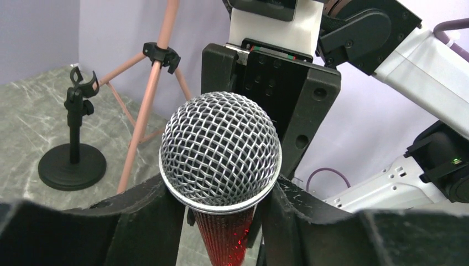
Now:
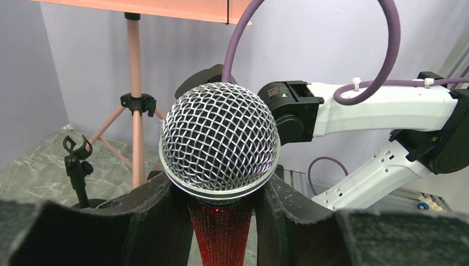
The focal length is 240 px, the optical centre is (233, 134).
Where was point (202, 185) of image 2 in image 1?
moved
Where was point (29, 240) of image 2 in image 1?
on the gripper
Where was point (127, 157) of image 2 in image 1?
[130, 113]
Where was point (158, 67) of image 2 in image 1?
[187, 29]
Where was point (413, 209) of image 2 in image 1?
hidden
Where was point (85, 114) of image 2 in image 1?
[97, 58]
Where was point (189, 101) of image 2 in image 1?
moved
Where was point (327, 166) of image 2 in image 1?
[327, 180]
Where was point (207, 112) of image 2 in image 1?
moved
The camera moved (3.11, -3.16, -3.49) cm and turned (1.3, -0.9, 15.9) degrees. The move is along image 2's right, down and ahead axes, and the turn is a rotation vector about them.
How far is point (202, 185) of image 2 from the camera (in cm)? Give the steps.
Same point in image 1: it moved, so can't triangulate
Depth by eye ≈ 9.4 cm
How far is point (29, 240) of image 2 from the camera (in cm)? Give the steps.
Same point in image 1: it moves with the camera, so can't triangulate
Depth by eye ≈ 3.1 cm
